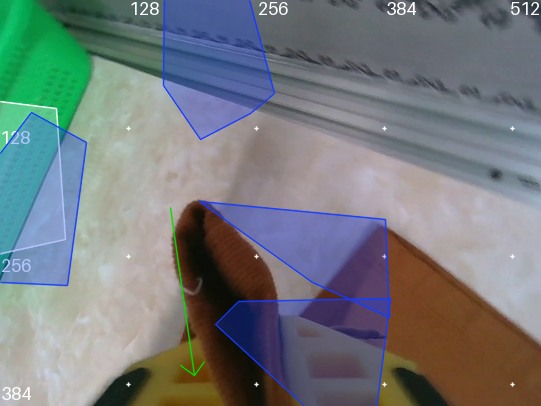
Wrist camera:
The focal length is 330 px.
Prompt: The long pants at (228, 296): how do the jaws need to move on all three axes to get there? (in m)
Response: Along the gripper's own axes, the long pants at (228, 296) is offset from the fingertips by 0.009 metres left, 0.027 metres up and 0.016 metres back.

